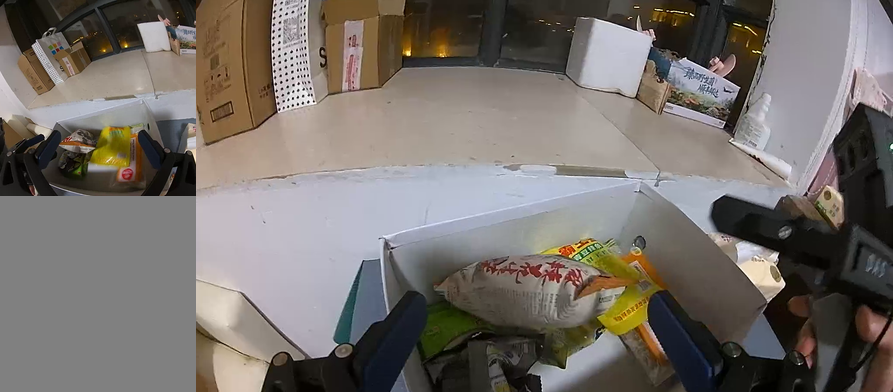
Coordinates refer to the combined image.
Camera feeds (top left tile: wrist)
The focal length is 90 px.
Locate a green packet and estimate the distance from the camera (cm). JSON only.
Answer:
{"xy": [75, 167], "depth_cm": 20.5}

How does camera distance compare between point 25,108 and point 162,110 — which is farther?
point 25,108

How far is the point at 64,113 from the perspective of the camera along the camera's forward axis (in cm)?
40.9

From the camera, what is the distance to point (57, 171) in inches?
7.79

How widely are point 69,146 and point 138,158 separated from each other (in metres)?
0.15

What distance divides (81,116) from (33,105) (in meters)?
0.57

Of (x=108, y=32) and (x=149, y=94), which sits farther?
(x=108, y=32)

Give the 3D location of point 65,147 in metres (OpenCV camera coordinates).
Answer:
(-0.070, 0.103, 0.167)

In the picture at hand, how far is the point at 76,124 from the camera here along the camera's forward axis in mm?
284

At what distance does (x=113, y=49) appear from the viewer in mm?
671

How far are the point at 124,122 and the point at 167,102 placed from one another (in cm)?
13.8

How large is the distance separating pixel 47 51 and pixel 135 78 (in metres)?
0.62

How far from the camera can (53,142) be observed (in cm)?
8.2

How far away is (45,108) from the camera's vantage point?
45.8cm

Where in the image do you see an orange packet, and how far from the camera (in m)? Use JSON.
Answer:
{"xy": [131, 165], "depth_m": 0.147}

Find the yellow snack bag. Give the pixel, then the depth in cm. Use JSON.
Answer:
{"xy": [112, 146], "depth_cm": 19.3}

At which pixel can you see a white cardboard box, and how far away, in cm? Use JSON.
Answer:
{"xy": [100, 117], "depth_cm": 25.7}

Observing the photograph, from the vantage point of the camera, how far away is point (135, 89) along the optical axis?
240mm

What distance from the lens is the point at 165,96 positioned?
18.8 cm

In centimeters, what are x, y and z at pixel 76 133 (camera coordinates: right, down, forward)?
(-5.2, 8.2, 20.4)

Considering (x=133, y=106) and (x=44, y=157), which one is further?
(x=133, y=106)
